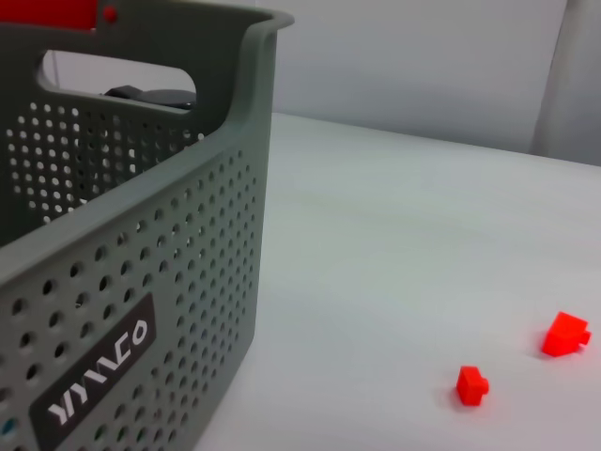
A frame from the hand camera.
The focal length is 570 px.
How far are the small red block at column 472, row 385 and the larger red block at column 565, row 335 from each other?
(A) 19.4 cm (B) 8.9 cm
(B)
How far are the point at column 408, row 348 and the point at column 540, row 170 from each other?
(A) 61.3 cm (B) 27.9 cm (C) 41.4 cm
(C)
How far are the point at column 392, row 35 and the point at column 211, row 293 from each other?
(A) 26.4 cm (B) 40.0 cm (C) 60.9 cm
(C)
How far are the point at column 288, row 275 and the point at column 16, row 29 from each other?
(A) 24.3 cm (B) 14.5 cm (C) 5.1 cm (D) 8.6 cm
(A)
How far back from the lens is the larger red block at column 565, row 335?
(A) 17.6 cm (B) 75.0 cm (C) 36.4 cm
(C)
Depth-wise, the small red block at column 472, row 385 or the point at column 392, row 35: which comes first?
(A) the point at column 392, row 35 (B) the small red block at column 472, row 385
(B)
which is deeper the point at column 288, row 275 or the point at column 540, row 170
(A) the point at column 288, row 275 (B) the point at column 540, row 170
(B)
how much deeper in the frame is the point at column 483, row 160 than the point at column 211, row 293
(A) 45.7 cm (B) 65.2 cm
(A)
